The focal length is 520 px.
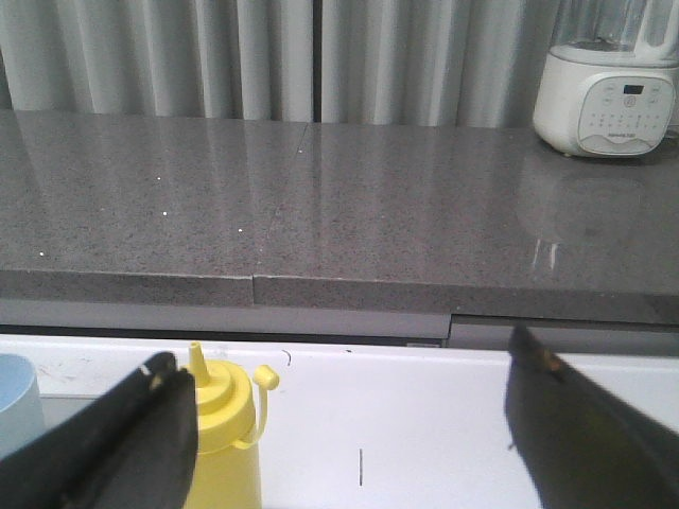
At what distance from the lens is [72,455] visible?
0.243 feet

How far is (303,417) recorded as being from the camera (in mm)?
526

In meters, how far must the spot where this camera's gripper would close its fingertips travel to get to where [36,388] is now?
0.374

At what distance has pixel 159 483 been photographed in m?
0.098

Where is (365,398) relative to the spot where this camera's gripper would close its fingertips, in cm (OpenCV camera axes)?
(2.8, 13.2, 43.4)

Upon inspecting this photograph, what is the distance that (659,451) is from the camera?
7.1 centimetres

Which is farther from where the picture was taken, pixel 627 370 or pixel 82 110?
pixel 82 110

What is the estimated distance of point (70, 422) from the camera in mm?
84

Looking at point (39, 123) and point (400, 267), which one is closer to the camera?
point (400, 267)

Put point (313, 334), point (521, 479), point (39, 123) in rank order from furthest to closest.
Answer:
1. point (39, 123)
2. point (313, 334)
3. point (521, 479)

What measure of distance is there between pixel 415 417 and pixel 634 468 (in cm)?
48.6

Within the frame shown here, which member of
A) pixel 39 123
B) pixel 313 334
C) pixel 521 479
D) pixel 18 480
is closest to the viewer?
pixel 18 480

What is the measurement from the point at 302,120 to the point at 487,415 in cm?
80.8

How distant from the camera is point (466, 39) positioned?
1106mm

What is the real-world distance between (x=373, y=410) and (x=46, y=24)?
1068 mm

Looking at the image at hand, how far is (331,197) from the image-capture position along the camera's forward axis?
2.544ft

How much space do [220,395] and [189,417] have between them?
212 millimetres

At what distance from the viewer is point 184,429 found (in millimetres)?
109

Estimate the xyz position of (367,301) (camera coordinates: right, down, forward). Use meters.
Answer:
(0.035, 0.067, 0.590)

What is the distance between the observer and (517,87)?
113.2 centimetres

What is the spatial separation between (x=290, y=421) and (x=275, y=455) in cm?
4.1

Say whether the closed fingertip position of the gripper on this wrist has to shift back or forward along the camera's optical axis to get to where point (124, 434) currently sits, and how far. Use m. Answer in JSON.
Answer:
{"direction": "back", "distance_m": 0.032}

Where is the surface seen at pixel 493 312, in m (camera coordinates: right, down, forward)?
(0.178, 0.079, 0.591)

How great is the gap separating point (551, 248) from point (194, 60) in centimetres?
85.2

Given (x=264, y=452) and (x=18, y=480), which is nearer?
(x=18, y=480)

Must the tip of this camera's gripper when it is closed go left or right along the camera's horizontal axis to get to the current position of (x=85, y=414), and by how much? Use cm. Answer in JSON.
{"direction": "left", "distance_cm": 4.4}

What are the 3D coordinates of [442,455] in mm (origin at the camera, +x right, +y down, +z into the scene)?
(99, 198, 489)
